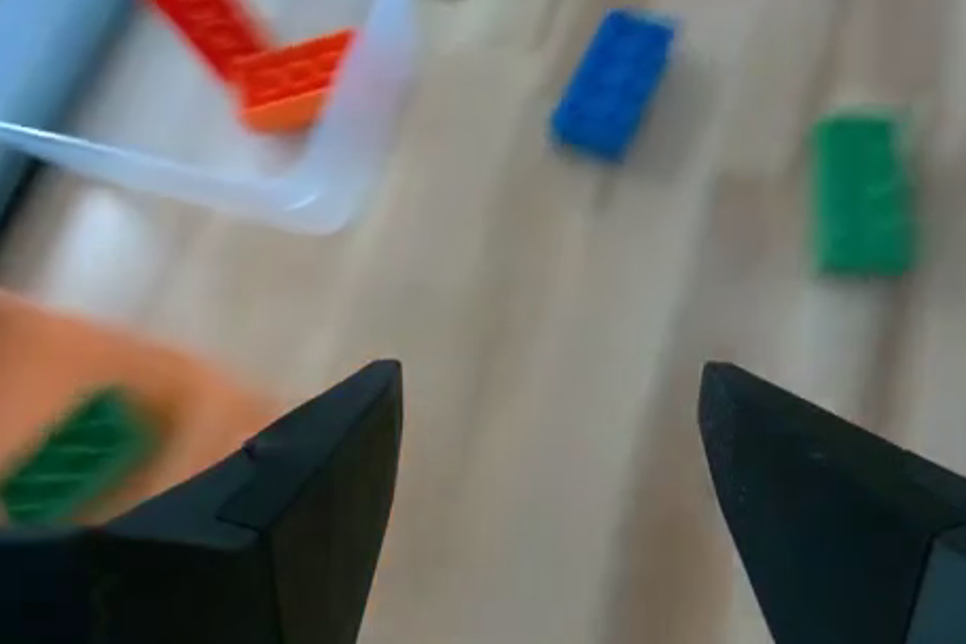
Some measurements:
If the small blue studded plastic brick at column 602, row 111 is struck on the side facing away from the green block at column 865, row 198, which way does it get knocked from the camera's view, right or left? Answer: right
To tow the green block at column 865, row 198 toward the nearer side edge of the picture, do you pull it left? Answer: no
